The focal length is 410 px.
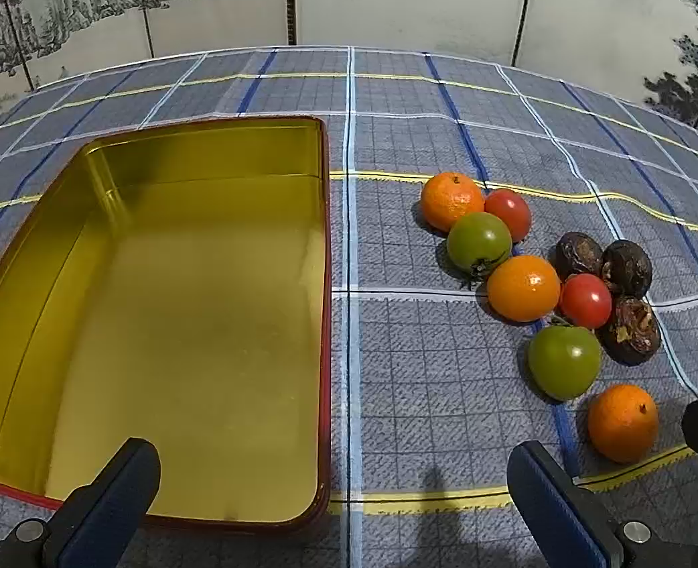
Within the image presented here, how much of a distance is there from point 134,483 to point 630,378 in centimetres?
23.8

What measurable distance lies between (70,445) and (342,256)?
17.9 centimetres

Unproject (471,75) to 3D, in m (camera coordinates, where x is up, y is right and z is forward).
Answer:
(0.272, 0.160, 0.469)

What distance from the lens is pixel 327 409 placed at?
124mm

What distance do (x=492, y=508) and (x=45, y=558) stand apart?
0.518ft

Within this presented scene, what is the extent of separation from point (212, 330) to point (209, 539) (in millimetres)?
103

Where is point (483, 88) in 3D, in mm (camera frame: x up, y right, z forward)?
(236, 162, 437)

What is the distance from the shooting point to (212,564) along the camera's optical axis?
126 millimetres

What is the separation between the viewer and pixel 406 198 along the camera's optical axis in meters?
0.276

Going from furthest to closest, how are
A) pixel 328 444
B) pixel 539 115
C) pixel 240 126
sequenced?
pixel 539 115 > pixel 240 126 > pixel 328 444

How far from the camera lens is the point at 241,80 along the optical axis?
1.387 ft

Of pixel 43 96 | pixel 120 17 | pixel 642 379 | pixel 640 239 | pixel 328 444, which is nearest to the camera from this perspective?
pixel 328 444

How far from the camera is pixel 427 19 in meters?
0.742

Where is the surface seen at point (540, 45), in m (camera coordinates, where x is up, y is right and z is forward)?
(0.542, 0.429, 0.738)

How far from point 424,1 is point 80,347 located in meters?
0.876

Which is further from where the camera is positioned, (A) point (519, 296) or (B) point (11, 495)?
(A) point (519, 296)

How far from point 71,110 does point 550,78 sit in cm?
66.7

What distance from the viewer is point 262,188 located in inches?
10.81

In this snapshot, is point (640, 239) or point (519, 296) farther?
point (640, 239)

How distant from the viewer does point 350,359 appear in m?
0.192

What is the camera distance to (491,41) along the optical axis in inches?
30.05

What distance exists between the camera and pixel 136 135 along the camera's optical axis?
0.243m

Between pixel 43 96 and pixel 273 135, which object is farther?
pixel 43 96
